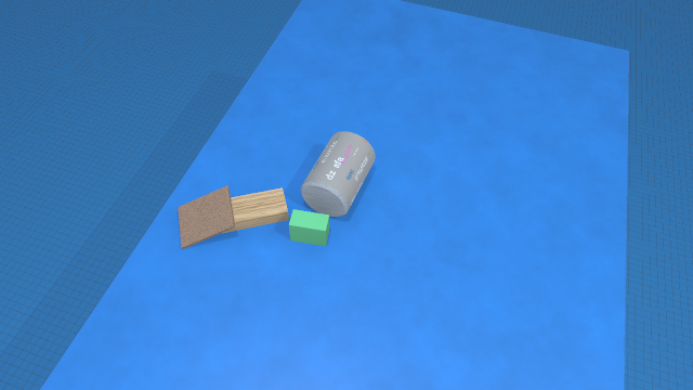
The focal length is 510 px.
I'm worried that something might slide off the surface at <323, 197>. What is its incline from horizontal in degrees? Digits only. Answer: 90
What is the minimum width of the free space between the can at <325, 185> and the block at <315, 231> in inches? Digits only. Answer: 0.8
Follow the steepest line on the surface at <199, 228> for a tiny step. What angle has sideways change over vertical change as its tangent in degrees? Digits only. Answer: 69
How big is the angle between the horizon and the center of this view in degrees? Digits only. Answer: 54
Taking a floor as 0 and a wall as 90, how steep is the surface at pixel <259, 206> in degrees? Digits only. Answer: 0
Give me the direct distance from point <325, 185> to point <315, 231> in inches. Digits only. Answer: 2.5
